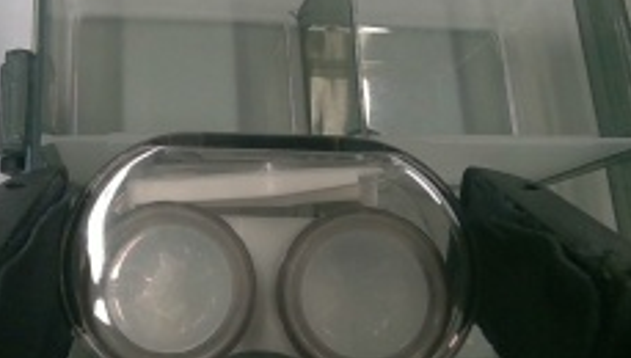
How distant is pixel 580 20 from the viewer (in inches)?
6.30

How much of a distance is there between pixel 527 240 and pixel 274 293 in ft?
0.107

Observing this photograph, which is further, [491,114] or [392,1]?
[491,114]

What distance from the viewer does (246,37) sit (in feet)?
0.537

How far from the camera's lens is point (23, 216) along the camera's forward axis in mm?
72

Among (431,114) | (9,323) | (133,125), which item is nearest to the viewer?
(9,323)

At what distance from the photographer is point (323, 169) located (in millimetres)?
83

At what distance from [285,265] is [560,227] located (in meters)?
0.034

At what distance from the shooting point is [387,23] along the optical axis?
0.176 meters

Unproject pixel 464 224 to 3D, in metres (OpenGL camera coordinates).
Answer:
(0.020, -0.006, -0.088)

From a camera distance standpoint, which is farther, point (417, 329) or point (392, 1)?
point (392, 1)

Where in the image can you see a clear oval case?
[268, 271]

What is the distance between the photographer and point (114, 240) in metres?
0.075

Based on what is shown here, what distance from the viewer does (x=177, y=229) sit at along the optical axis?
0.077 m

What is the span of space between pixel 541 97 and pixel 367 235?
0.122m

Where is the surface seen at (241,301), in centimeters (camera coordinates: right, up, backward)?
(-1.0, -1.6, -7.6)

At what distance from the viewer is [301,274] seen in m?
0.078
